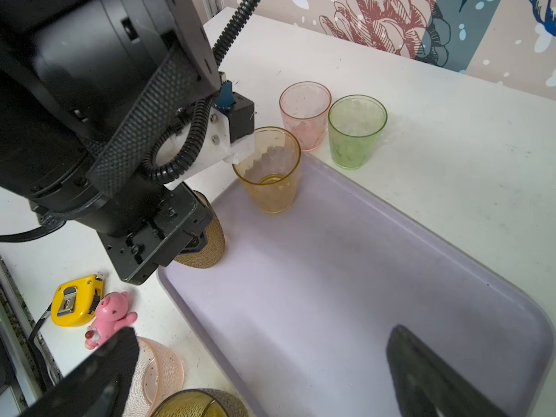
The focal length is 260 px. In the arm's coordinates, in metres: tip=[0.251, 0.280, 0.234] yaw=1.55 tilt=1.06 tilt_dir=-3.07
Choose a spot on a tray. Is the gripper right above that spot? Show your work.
Tray: pixel (353, 284)
Spot straight below the gripper: (294, 359)
Error right in the picture: about 0.077 m
Error up in the picture: about 0.071 m
Picture right, in the arm's axes = (cos(yaw), sin(yaw)) = (cos(1.55), sin(1.55)) = (0.021, 1.000)
Picture up, in the arm's axes = (-sin(yaw), cos(yaw)) = (-1.000, 0.021)
Move = error right * picture right + error up * picture up = 0.077 * (0.021, 1.000) + 0.071 * (-1.000, 0.021) = (-0.069, 0.078) m
Goal = tip + move = (0.251, 0.280) + (-0.069, 0.078) = (0.182, 0.358) m
Distance to move = sqrt((-0.069)^2 + 0.078^2) = 0.104 m
Lined up (within 0.02 m)? 0.104 >= 0.02, so no
